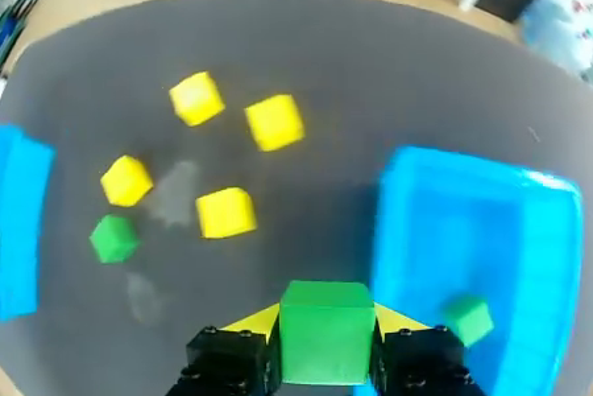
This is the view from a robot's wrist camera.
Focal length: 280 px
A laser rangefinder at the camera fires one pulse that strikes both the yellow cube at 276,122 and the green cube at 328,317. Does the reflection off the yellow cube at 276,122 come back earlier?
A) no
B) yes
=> A)
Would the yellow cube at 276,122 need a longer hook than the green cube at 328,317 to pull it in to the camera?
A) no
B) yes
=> B)
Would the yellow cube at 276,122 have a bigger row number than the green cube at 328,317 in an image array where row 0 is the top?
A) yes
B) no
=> B)
